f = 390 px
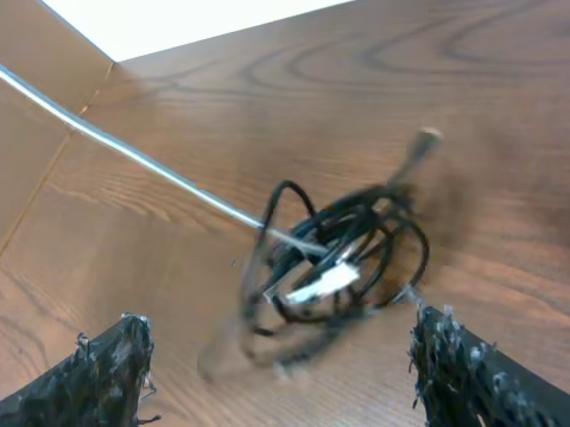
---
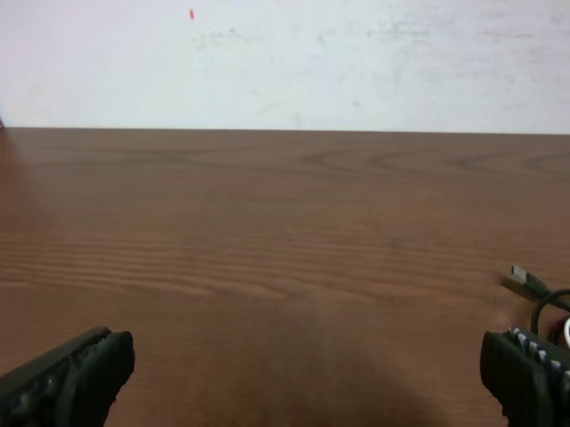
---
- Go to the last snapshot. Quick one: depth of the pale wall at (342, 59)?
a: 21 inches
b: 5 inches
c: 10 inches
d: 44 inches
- a
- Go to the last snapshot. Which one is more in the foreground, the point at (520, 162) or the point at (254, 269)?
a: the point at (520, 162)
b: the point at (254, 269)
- b
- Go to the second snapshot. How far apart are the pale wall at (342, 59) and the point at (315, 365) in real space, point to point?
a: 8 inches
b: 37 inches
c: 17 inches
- c
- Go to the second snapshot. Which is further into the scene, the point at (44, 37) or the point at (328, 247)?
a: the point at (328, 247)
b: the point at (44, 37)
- b
